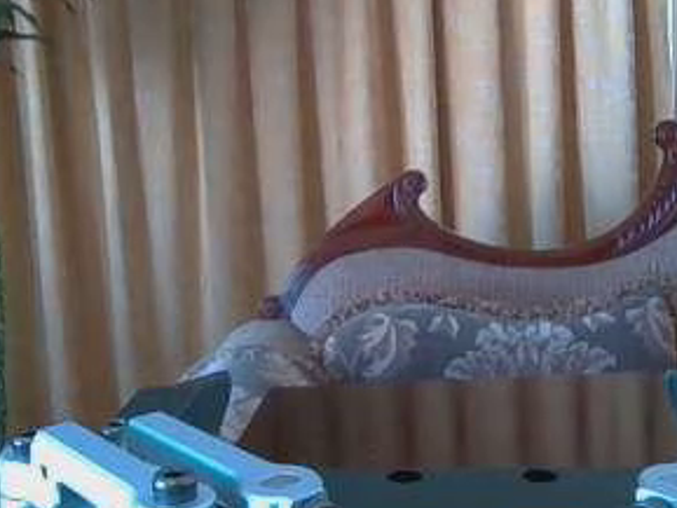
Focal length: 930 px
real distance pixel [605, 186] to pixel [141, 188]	1.27 m.
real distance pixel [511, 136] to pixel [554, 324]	0.83 m.
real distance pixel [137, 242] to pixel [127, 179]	0.18 m.
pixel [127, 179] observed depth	2.58 m.
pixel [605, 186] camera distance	2.45 m.
